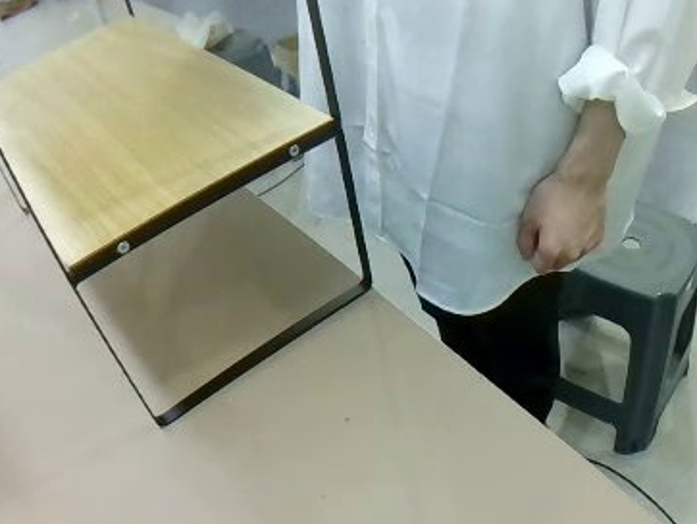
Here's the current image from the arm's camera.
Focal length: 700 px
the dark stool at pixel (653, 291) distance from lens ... 108.9 centimetres
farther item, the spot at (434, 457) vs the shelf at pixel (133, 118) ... The shelf at pixel (133, 118)
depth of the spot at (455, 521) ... 40.9 centimetres
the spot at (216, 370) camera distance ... 53.5 centimetres
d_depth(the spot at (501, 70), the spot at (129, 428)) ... 9.0 centimetres
